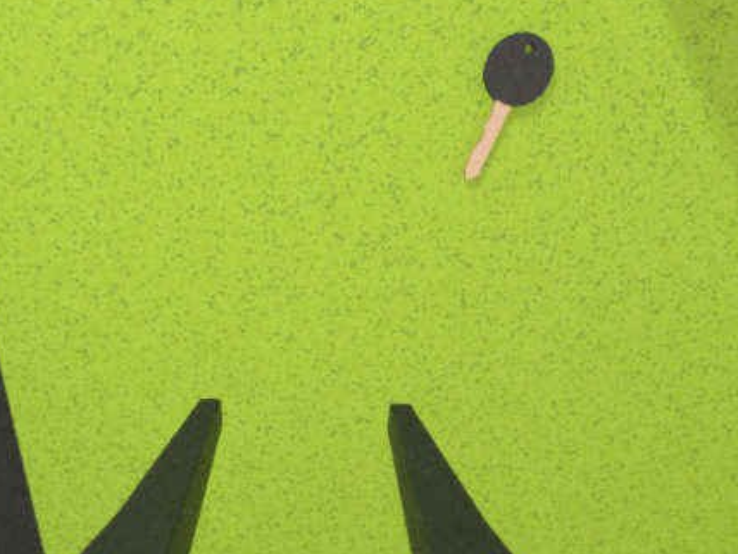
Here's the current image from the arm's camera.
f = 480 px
**Question:** does the key near 511,85 sit closer to the lens than the point at 676,259 does
**Answer:** Yep

**Question:** So how far away from us is the point at 494,313 in this picture? Round it.
**Answer:** It's roughly 23 centimeters from the lens.

**Question:** How far off is the point at 295,332 from whoever took this picture? Round it.
**Answer:** Somewhere near 22 centimeters.

**Question:** From this vantage point, how far off is the point at 657,99? Round it.
**Answer:** 22 centimeters or so.

**Question:** Range to the point at 444,239? Round it.
**Answer:** That's 22 centimeters.

**Question:** What's the camera-distance offset of the point at 590,549 beyond the point at 278,314? Round it.
**Answer:** It's 7 centimeters farther away.

